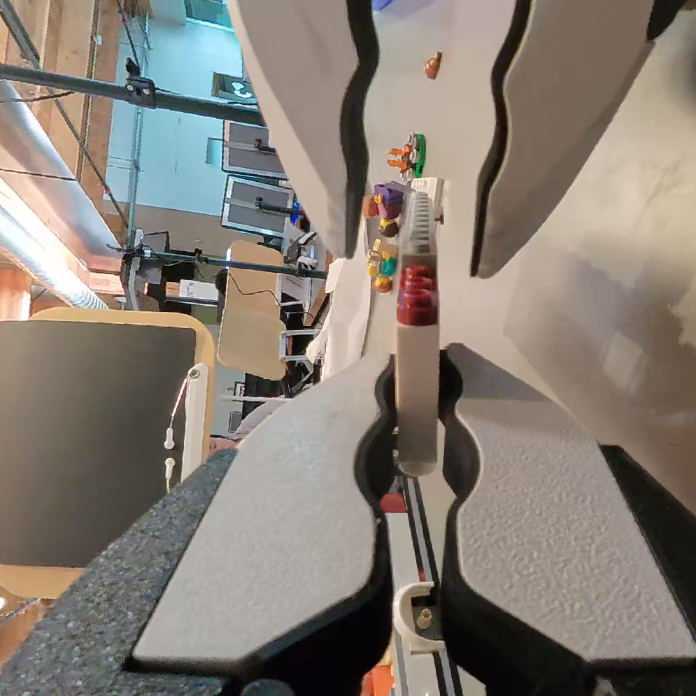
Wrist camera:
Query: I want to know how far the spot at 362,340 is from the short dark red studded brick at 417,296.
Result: 0.399 meters.
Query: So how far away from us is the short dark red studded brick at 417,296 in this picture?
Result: 0.101 meters.
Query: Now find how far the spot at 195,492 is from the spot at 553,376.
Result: 0.123 meters.
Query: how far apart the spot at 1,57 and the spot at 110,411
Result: 5.709 meters.
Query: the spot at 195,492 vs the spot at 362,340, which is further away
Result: The spot at 362,340.
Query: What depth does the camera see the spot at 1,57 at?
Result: 5.269 meters.
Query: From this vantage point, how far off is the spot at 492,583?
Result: 0.067 meters.
